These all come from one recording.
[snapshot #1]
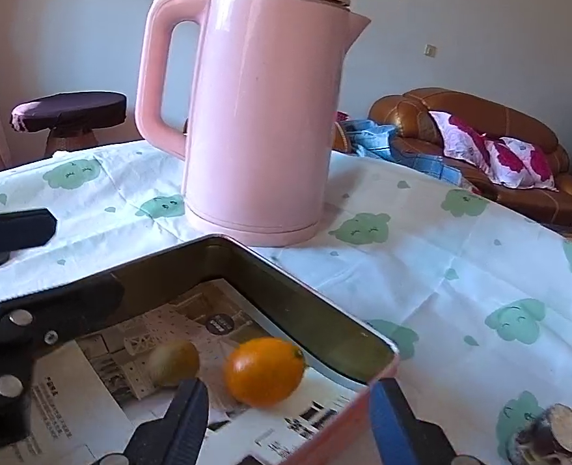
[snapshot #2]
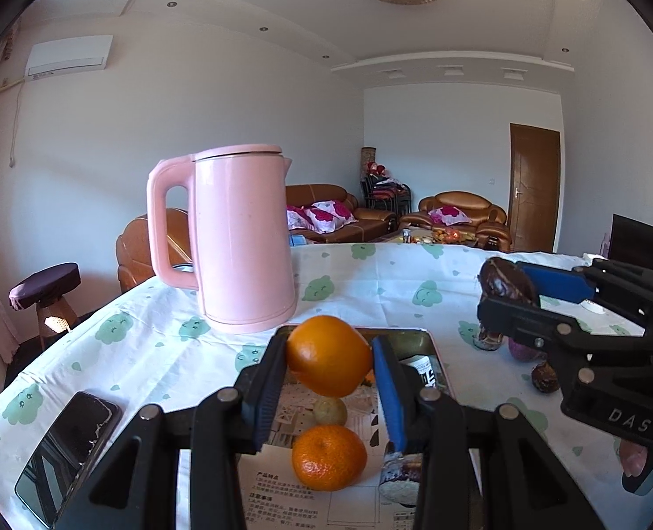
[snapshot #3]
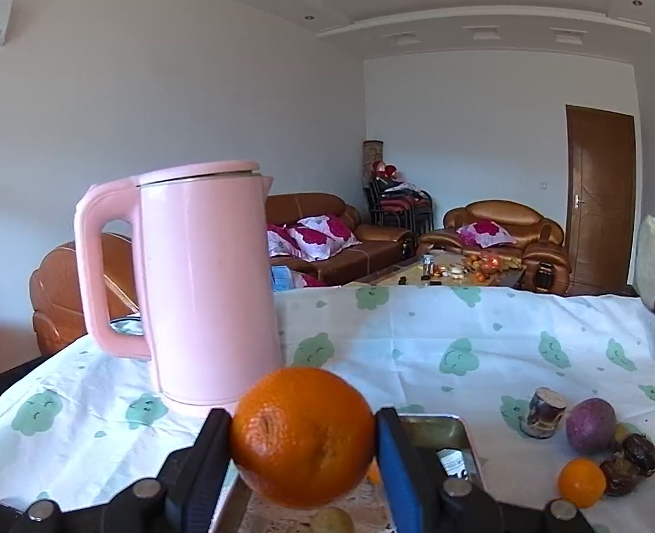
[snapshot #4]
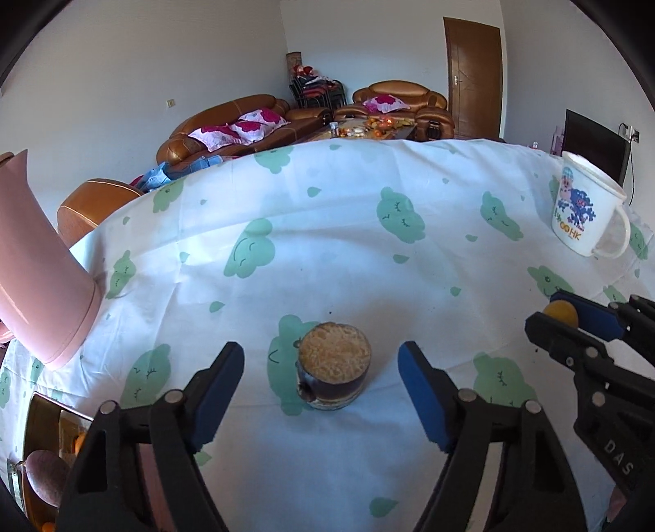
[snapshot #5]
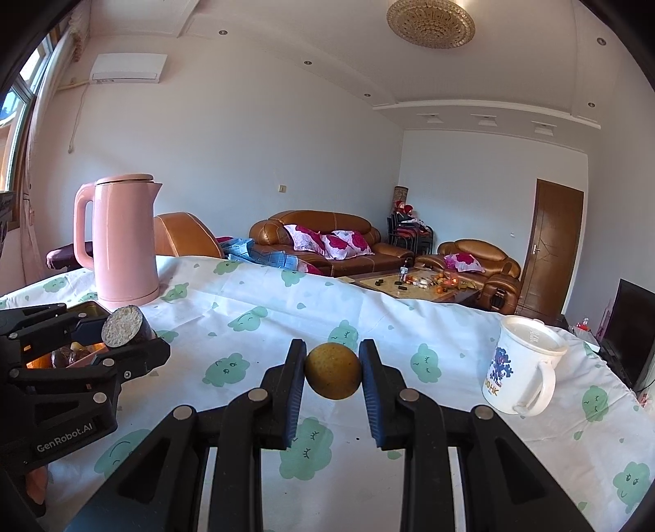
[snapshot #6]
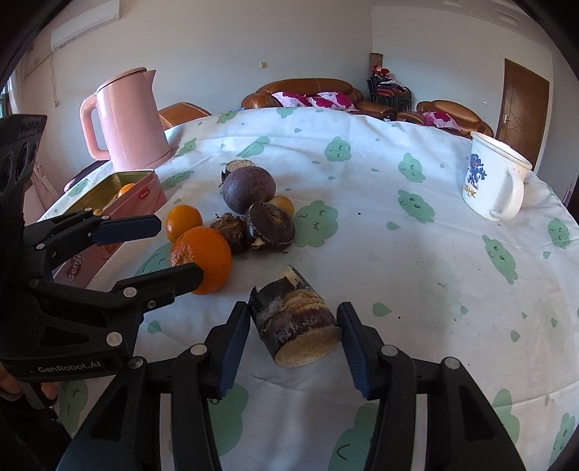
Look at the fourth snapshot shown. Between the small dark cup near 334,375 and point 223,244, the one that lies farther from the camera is point 223,244.
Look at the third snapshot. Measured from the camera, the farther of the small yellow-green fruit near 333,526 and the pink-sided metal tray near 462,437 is the pink-sided metal tray.
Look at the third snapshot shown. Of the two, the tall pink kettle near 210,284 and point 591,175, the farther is point 591,175.
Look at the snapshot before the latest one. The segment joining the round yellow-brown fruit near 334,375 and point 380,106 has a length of 449.8 centimetres.
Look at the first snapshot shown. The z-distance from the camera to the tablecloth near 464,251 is 35.4 centimetres.
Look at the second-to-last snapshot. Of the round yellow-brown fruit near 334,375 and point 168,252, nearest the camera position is the round yellow-brown fruit near 334,375.
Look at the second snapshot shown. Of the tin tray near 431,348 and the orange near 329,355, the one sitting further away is the tin tray.
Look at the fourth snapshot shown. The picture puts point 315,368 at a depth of 10.7 centimetres.
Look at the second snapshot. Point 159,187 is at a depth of 26.0 centimetres.
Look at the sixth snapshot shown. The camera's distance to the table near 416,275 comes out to 15.3 centimetres.
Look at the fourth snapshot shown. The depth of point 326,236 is 21.8 centimetres.
